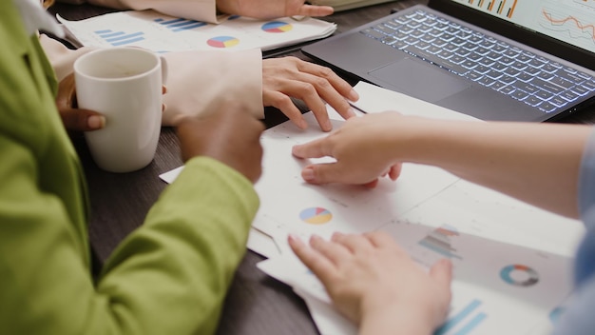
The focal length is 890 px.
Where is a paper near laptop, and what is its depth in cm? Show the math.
Position in the image: (193, 31)
Edge pixels: (67, 29), (330, 33)
Apparent span = sqrt((330 - 67)^2 + (33 - 29)^2) = 263 px
Physical span: about 28.1 cm
Depth = focal length * physical span / apparent span = 890 * 28.1 / 263 = 95.1 cm
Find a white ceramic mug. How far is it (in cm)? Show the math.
Position in the image: (122, 105)
Edge pixels: (118, 48), (127, 171)
Apparent span = sqrt((127 - 118)^2 + (171 - 48)^2) = 123 px
Physical span: about 9.8 cm
Depth = focal length * physical span / apparent span = 890 * 9.8 / 123 = 70.9 cm
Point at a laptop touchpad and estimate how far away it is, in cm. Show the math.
Position in the image: (419, 80)
Edge pixels: (370, 72), (470, 86)
Apparent span = sqrt((470 - 370)^2 + (86 - 72)^2) = 101 px
Physical span: about 9.9 cm
Depth = focal length * physical span / apparent span = 890 * 9.9 / 101 = 87.2 cm
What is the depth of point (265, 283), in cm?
63.7
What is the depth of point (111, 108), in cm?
68.8
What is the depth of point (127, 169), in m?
0.726
